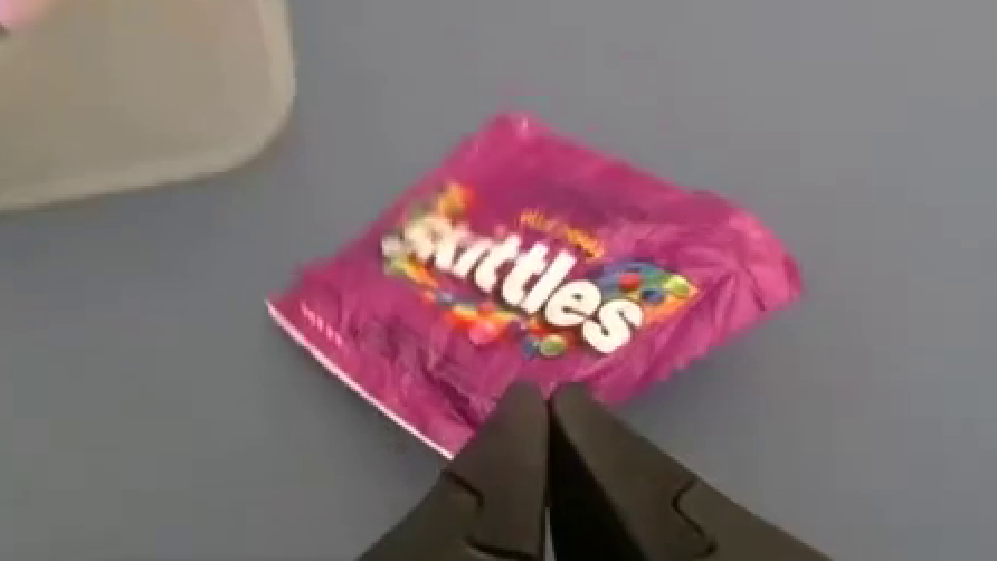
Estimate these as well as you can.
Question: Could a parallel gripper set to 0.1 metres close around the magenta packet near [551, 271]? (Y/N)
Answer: Y

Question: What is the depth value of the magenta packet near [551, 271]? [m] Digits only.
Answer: 0.13

